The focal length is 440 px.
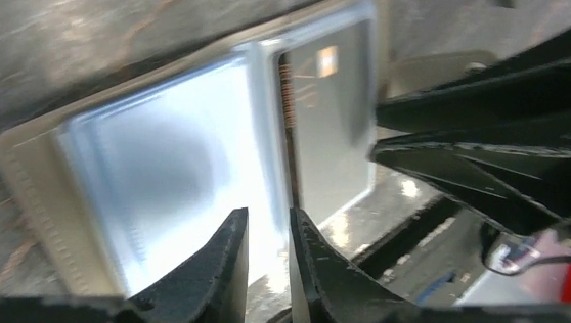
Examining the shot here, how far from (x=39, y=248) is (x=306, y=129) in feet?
0.35

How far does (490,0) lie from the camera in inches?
10.15

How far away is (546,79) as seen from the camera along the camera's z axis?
0.17m

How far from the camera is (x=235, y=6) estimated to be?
0.481 ft

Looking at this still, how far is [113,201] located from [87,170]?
0.047 ft

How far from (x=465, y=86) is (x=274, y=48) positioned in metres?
0.08

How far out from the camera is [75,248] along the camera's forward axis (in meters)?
0.14

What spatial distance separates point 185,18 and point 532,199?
0.15 metres

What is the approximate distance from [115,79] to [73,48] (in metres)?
0.01

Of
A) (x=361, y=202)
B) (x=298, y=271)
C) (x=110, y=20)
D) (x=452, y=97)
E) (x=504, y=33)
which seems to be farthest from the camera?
(x=504, y=33)

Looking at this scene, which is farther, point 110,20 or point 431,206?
point 431,206

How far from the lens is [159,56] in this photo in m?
0.14

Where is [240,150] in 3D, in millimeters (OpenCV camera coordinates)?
(-17, -4, 166)

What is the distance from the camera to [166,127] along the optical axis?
14.1 cm

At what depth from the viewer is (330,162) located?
203 mm

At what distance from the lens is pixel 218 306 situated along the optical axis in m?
0.07

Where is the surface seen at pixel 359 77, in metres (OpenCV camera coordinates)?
(0.033, -0.037, 0.197)

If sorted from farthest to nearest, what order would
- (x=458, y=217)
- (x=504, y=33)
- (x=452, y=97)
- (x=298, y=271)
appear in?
(x=458, y=217)
(x=504, y=33)
(x=452, y=97)
(x=298, y=271)

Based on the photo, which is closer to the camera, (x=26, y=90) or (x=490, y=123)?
(x=26, y=90)

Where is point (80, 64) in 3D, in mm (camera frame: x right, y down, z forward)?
(-57, -27, 120)

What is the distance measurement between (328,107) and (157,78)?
8.0cm

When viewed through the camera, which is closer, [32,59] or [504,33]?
[32,59]

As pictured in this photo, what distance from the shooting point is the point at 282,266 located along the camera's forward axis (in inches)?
8.39
